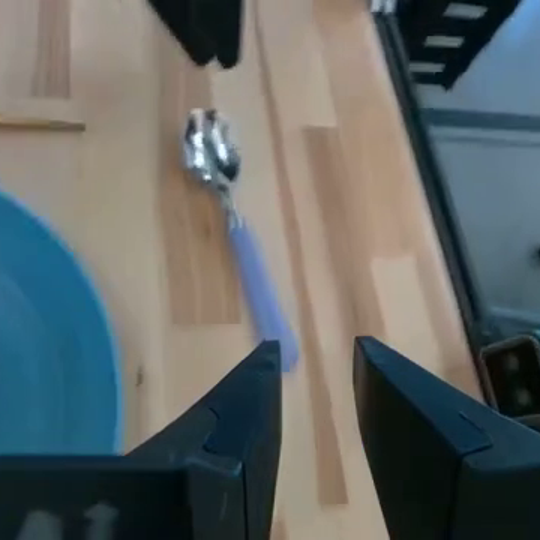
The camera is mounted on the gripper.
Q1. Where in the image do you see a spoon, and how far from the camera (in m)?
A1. [236, 240], 0.284 m

